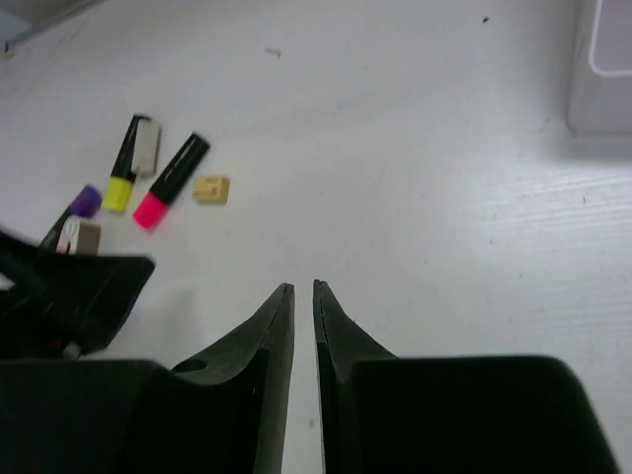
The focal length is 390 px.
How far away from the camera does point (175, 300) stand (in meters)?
0.364

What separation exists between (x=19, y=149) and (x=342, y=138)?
18.46 inches

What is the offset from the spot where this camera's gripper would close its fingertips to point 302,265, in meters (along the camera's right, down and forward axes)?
(-0.007, 0.001, 0.168)

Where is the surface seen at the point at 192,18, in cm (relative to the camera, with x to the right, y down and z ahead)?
(-13.8, -24.2, 42.3)

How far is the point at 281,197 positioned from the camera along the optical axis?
0.336 metres

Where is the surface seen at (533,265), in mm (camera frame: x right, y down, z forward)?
(139, 16, 249)

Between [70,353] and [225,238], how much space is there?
0.502ft

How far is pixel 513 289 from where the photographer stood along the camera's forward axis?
0.251 m

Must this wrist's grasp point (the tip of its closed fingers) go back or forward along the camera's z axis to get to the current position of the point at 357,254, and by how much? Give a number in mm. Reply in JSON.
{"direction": "forward", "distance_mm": 150}

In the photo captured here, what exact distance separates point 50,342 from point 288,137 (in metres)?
0.231

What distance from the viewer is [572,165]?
0.249m

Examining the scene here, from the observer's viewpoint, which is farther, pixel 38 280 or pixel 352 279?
pixel 352 279

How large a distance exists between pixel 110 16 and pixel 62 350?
1.467 ft

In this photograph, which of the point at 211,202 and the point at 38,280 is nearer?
the point at 38,280

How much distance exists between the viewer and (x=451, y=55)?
29.5 centimetres

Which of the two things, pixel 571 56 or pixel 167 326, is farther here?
pixel 167 326

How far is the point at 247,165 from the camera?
356 millimetres

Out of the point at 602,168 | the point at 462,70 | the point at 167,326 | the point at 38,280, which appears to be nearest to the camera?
the point at 38,280

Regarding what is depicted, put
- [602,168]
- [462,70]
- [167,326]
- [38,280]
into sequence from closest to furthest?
[38,280] → [602,168] → [462,70] → [167,326]

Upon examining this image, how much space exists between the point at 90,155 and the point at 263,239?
26.9 centimetres

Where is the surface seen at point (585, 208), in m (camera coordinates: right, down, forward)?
(0.168, -0.019, 0.242)

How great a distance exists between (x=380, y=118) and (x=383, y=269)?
0.395 ft

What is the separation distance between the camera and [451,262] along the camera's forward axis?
0.886 feet

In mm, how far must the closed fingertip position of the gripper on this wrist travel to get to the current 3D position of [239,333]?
56

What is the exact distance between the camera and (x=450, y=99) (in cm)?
28.9

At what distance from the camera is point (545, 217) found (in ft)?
0.822

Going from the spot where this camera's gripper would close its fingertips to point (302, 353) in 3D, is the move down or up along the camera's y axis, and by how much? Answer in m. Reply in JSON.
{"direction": "down", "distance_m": 0.069}
